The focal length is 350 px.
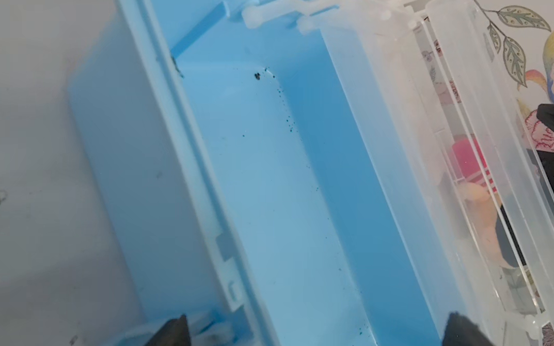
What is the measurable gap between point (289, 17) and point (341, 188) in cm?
11.8

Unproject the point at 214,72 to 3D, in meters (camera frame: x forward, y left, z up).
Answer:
(0.212, 0.037, 0.057)

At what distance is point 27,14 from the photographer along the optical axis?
152 millimetres

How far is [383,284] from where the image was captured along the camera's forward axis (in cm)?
24.1

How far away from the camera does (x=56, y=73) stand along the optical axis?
0.15 metres

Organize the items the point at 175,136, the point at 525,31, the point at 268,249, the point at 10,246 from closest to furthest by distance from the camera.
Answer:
1. the point at 175,136
2. the point at 10,246
3. the point at 268,249
4. the point at 525,31

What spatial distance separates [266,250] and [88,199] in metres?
0.09

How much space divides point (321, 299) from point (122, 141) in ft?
0.51

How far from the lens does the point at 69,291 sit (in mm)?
140

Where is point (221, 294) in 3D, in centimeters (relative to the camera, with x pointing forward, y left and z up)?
(10.0, 1.4, -3.0)

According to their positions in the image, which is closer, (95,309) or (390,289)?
(95,309)

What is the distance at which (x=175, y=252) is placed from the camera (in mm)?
121

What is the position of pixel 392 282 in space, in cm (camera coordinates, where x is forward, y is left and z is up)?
(23.5, -8.0, -6.9)

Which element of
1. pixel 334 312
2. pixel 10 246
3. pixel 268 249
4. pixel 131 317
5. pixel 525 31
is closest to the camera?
pixel 10 246

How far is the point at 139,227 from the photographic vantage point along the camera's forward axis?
0.14 metres

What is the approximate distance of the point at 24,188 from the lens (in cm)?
13.8

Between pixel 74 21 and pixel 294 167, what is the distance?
14.3 centimetres

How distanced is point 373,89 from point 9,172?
14.7 centimetres

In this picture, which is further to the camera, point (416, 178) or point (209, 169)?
point (416, 178)

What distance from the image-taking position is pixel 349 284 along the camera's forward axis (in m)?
0.25

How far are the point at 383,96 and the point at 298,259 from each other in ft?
0.36

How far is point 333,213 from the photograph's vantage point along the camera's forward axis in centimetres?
25.5

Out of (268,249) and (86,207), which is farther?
(268,249)
